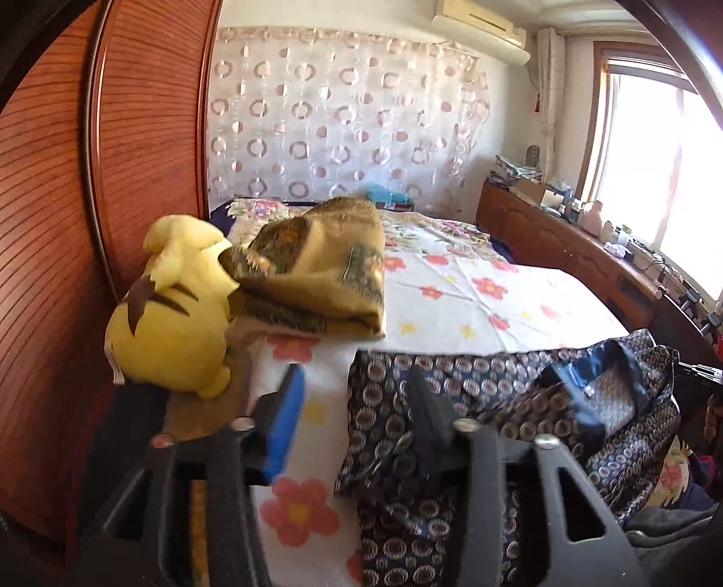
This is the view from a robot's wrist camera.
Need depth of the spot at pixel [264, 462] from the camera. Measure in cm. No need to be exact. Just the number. 7
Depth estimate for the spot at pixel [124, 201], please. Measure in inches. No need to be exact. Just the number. 20
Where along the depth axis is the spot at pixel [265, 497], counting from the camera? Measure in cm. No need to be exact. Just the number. 16
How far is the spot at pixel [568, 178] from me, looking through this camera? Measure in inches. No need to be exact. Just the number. 61
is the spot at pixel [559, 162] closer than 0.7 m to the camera Nope.
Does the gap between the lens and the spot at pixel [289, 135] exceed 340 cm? Nope.
